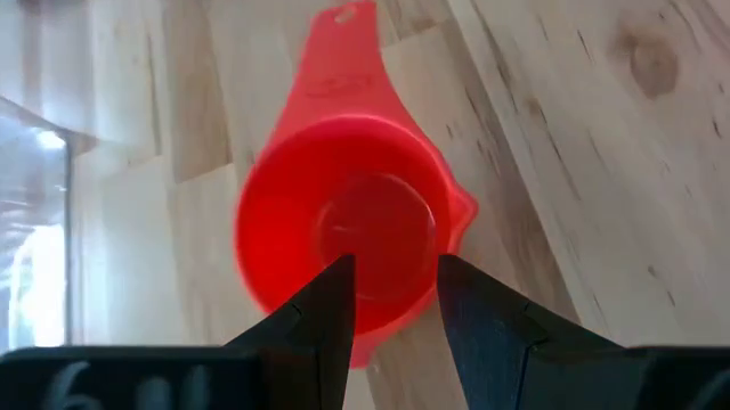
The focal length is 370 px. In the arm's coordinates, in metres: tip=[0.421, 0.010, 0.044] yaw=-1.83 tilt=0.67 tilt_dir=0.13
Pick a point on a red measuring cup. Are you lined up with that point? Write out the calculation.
Red measuring cup: pixel (354, 193)
Where the gripper would land, going straight down: (425, 283)
Error right in the image ≈ -0.029 m
Error up in the image ≈ 0.040 m
Image right, in the arm's axes = (cos(yaw), sin(yaw)) = (cos(-1.83), sin(-1.83)) = (-0.256, -0.967)
Image up, in the arm's axes = (-sin(yaw), cos(yaw)) = (0.967, -0.256)
Move = error right * image right + error up * image up = -0.029 * (-0.256, -0.967) + 0.040 * (0.967, -0.256) = (0.046, 0.018) m
New position = tip + move = (0.421, 0.010) + (0.046, 0.018) = (0.467, 0.028) m
Distance to move = sqrt(0.046^2 + 0.018^2) = 0.049 m
Lined up (within 0.02 m)? 0.049 >= 0.02, so no
